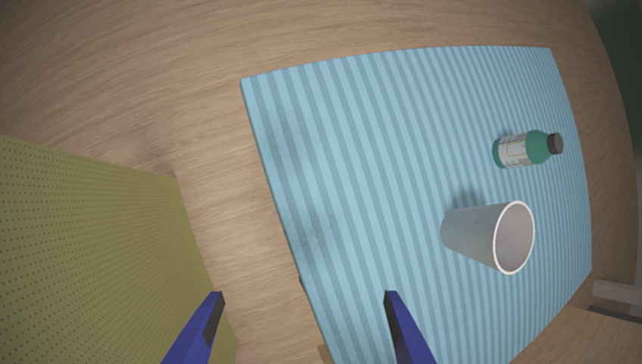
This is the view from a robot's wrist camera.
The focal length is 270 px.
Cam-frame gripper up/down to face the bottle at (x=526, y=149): up
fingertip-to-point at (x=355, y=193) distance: 218 mm
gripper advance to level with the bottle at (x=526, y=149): 216 mm
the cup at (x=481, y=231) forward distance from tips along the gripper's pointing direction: 134 mm
